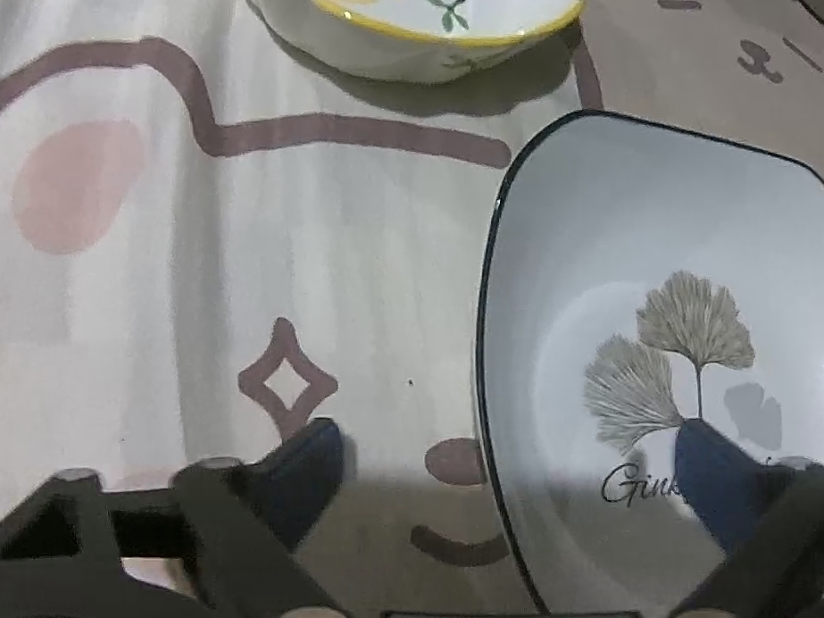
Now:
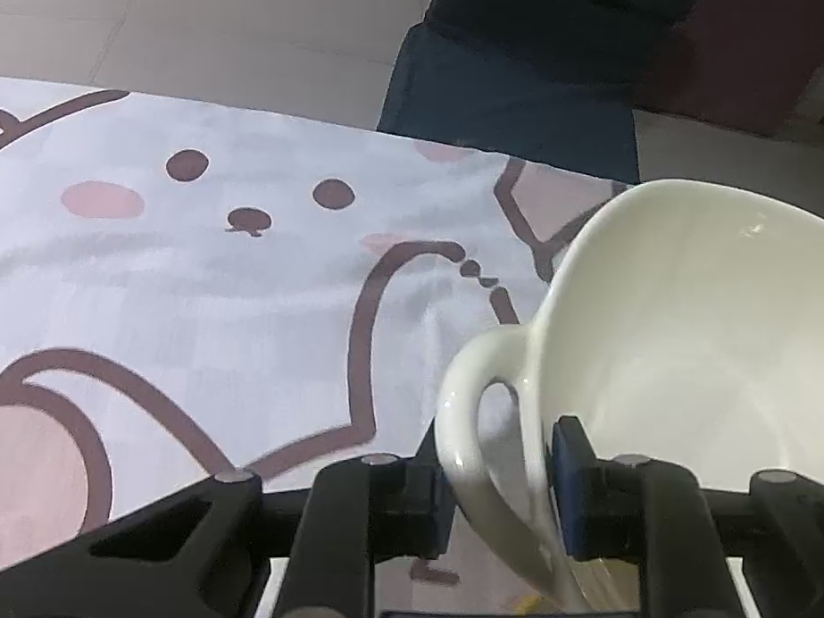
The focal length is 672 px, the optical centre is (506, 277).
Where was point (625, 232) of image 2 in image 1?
moved
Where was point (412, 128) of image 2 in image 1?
out of view
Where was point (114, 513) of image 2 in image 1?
out of view
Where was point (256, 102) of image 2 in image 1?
out of view
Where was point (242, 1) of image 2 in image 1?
out of view
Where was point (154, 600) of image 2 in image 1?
on the gripper
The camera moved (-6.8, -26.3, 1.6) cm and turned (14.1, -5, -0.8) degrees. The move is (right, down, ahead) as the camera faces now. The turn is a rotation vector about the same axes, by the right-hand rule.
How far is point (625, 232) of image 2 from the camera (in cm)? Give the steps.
Match in image 1: it moved, so can't triangulate
Depth ≈ 18.6 cm
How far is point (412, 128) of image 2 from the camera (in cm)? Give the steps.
Match in image 1: out of view, so can't triangulate
Depth ≈ 79.6 cm
